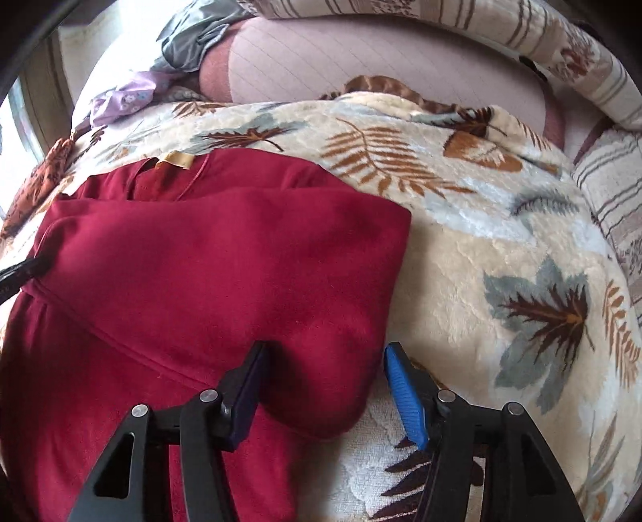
camera depth of the red garment located at (192, 261): 13.1cm
depth at point (484, 198): 20.0cm
point (305, 113) / point (206, 463) distance: 37.1cm
